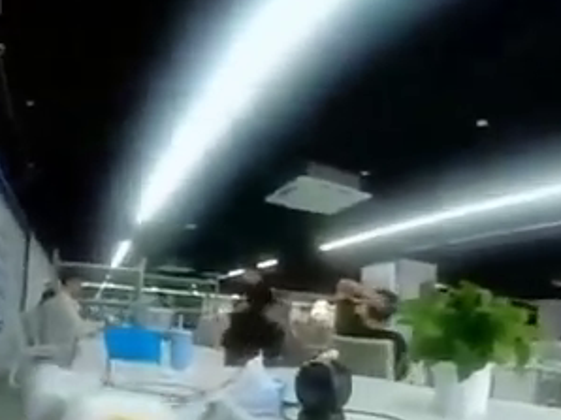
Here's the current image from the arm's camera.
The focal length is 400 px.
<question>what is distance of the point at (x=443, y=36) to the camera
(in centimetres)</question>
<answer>about 221.4 cm</answer>
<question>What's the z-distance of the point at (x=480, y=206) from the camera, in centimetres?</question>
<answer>about 395.3 cm</answer>
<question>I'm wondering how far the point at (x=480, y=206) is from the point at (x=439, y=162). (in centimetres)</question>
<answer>about 82.7 cm</answer>
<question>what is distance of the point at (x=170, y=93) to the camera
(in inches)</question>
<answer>about 114.6 in</answer>
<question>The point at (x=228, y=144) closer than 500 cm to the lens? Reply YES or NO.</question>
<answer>YES</answer>
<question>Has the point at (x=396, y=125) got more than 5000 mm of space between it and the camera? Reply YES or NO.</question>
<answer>NO</answer>
